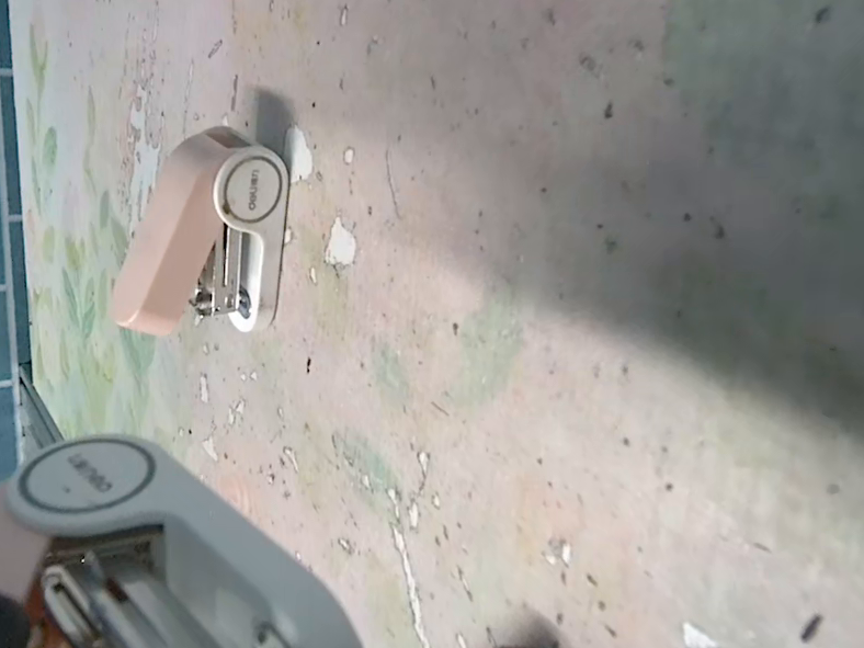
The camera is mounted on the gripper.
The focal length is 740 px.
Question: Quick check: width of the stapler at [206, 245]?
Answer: about 4.6 cm

